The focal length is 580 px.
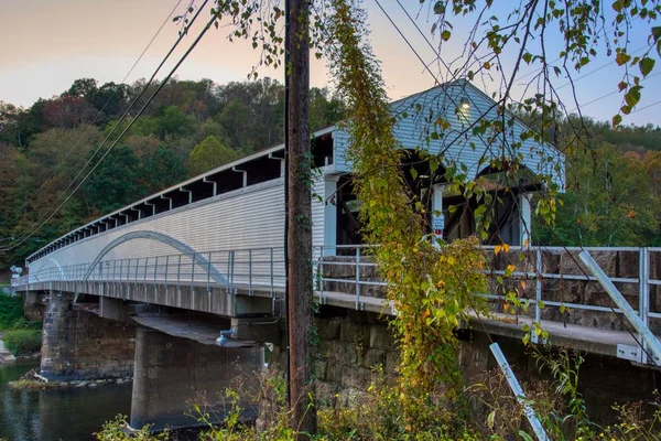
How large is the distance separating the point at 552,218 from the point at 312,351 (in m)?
4.13

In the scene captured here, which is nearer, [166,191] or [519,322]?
[519,322]

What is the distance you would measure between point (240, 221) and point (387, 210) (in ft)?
39.0

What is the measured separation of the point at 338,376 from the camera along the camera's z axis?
9383 millimetres

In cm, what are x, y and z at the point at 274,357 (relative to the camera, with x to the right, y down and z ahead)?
(-111, 274, 1168)

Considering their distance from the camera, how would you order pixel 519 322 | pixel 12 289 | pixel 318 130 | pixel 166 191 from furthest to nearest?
pixel 12 289 > pixel 166 191 > pixel 318 130 > pixel 519 322

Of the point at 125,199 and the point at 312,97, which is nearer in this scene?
the point at 312,97

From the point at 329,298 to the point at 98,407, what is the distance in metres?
20.1

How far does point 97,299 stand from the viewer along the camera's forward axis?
31062 millimetres

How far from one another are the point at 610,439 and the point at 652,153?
44.6m

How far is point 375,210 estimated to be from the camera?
681 centimetres

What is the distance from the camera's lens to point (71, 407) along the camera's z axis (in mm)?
25031

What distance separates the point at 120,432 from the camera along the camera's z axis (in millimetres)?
6500

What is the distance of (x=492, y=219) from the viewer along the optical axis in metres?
3.29

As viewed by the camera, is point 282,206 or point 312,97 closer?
point 312,97

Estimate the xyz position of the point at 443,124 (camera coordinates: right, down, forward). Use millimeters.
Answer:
(670, -572, 3463)

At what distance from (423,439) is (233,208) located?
13959 mm

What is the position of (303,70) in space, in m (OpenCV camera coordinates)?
(-0.33, -1.81, 7.04)

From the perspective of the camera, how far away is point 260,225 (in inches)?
659

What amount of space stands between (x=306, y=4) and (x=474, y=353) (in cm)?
463

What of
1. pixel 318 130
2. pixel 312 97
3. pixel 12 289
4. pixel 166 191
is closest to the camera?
pixel 312 97

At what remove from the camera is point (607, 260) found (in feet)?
19.4

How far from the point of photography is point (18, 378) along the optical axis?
31703 mm
